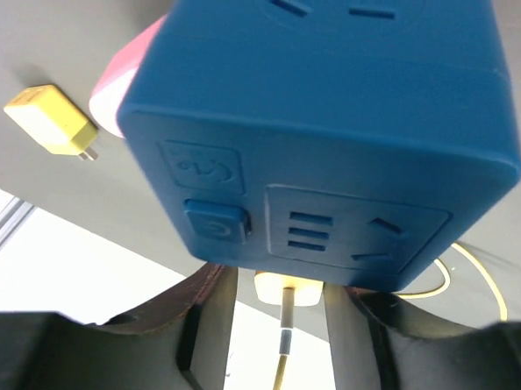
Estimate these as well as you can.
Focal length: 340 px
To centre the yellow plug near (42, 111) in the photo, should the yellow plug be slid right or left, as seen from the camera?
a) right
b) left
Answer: a
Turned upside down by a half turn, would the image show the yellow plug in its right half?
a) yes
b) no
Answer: a
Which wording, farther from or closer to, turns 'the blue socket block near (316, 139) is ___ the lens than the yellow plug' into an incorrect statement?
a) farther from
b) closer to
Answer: a
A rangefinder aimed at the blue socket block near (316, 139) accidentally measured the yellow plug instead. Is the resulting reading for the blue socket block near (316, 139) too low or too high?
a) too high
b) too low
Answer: a
